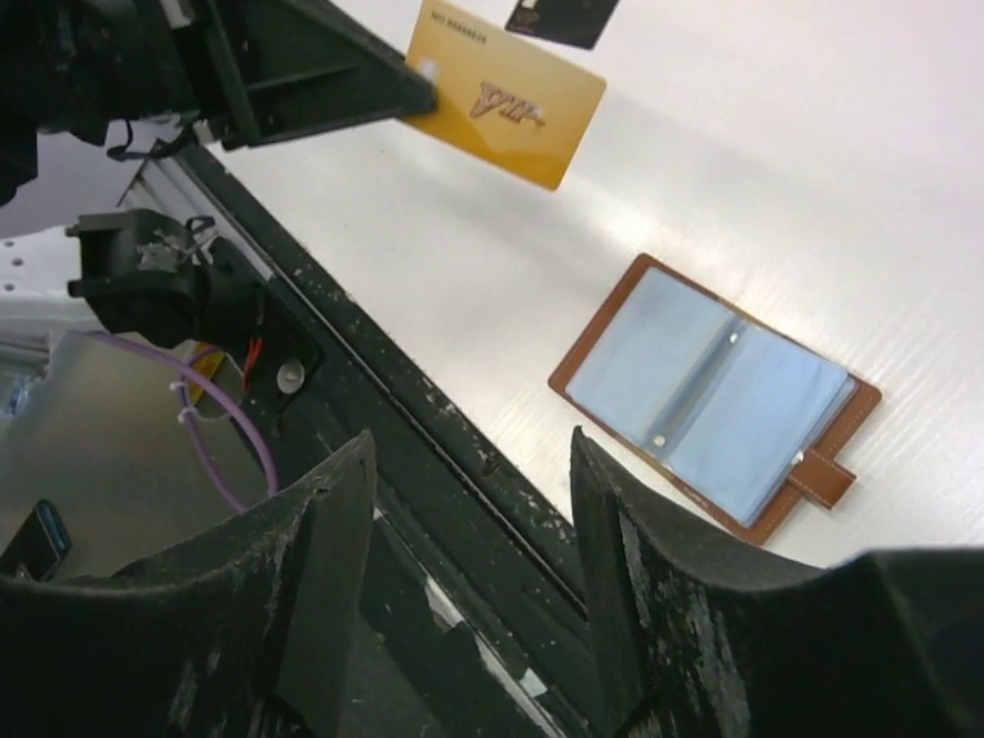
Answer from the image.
Quick check: width of the card holder at (743,415)?
a. 4.5 centimetres
b. 1.0 centimetres
c. 9.9 centimetres
d. 2.1 centimetres
=> c
The card holder at (743,415) — real length?
a. 29.0 centimetres
b. 16.9 centimetres
c. 49.7 centimetres
d. 85.3 centimetres
=> b
Compute the depth of the card holder at (743,415) in camera coordinates.
a. 58.4 centimetres
b. 32.4 centimetres
=> b
